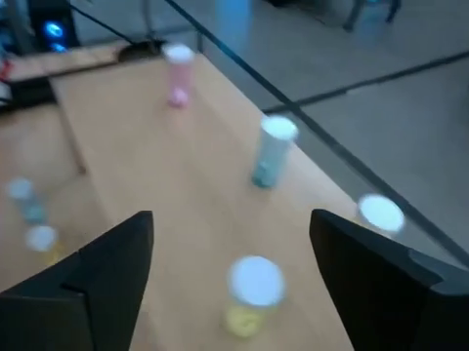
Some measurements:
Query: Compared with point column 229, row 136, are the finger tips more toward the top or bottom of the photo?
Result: Bottom
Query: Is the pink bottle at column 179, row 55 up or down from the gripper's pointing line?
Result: Up
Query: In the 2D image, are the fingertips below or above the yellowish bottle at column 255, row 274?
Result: Above
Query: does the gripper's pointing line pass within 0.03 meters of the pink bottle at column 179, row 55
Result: No
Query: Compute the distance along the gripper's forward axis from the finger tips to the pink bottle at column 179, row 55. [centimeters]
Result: Around 23.7 centimeters
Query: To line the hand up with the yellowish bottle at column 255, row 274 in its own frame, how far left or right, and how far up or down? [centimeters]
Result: 1.3 centimeters right; 4.9 centimeters down
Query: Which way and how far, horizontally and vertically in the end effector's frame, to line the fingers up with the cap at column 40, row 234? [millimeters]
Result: 188 millimeters left; 120 millimeters down
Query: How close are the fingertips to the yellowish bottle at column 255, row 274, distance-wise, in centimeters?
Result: Around 6.2 centimeters
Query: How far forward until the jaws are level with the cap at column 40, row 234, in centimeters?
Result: Around 19.2 centimeters
